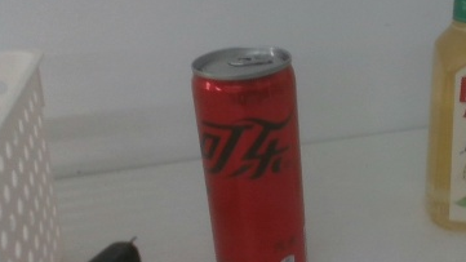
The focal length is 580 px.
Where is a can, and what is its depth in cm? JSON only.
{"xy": [249, 172], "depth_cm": 30.5}
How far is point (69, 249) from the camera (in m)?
0.413
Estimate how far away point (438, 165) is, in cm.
40.4
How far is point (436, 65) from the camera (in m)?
0.383
